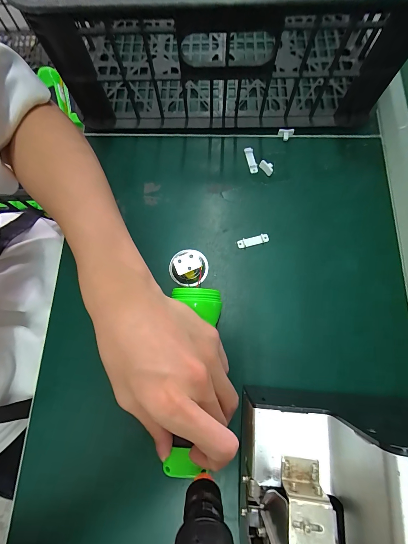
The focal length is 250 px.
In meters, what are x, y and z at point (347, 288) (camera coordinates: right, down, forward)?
(0.165, 0.019, 0.292)

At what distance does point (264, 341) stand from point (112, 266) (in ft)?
0.574

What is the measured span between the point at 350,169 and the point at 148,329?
1.022 feet

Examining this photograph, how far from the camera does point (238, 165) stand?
33.4 centimetres

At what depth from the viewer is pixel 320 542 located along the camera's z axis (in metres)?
0.144

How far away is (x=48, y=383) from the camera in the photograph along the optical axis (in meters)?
0.264

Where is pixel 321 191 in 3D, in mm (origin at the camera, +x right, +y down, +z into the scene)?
(144, -98, 312)

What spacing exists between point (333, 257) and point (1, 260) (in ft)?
1.361

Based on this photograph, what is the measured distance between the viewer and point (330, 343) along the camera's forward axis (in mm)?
278

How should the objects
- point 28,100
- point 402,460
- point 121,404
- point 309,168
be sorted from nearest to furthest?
1. point 402,460
2. point 121,404
3. point 28,100
4. point 309,168

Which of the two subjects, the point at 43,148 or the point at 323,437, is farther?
the point at 43,148

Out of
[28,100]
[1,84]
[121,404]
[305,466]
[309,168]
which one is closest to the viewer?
[305,466]

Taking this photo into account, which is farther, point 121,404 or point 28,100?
point 28,100

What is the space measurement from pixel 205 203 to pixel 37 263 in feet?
0.816

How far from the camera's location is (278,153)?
32.9cm

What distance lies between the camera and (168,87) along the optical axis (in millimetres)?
359

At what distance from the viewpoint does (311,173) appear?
319 millimetres

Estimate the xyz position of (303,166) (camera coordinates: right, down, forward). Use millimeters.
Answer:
(126, -133, 321)

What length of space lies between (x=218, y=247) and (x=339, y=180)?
175mm

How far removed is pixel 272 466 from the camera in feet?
0.575

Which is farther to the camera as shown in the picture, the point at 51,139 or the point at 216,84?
the point at 216,84

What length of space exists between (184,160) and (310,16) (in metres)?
0.184

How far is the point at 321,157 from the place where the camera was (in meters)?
0.324
